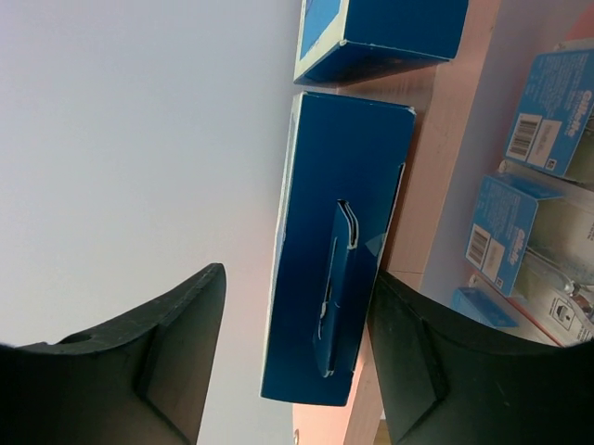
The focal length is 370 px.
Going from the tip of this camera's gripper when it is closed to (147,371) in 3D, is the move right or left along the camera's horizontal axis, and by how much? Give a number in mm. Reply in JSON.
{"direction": "left", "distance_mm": 28}

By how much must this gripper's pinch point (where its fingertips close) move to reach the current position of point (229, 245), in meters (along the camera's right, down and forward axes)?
(-0.057, 0.003, 0.184)

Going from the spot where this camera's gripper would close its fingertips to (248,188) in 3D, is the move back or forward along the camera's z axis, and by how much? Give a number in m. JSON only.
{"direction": "forward", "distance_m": 0.170}

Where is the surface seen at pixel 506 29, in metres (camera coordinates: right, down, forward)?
(0.166, -0.151, 0.284)

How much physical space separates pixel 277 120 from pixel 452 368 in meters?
0.27

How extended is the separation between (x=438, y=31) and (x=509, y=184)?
0.22 meters

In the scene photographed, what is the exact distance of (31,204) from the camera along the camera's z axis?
0.985 ft

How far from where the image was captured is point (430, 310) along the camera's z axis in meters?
0.09

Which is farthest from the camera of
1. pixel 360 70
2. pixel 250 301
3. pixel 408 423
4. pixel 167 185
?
pixel 250 301

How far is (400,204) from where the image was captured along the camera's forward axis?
13.7cm

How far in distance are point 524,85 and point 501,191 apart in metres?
0.08

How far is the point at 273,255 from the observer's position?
13.42 inches

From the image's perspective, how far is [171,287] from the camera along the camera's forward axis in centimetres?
33.9

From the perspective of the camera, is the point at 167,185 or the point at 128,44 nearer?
the point at 128,44

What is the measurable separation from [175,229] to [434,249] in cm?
23.9

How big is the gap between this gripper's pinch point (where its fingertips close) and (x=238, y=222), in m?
0.18

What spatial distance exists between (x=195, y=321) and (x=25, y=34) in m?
0.28

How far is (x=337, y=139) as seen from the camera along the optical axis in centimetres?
10.4

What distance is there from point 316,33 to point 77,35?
206 mm

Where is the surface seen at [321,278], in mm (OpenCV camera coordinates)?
(9, 19, 119)

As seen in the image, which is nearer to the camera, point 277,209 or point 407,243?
point 407,243

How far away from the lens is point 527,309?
279 millimetres

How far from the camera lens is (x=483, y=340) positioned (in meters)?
0.07

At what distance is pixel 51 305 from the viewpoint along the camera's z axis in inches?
13.00

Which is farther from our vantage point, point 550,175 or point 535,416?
point 550,175

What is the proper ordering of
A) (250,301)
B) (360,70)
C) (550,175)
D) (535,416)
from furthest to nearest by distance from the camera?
1. (250,301)
2. (550,175)
3. (360,70)
4. (535,416)

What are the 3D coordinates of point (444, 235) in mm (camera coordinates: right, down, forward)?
(139, 14, 339)
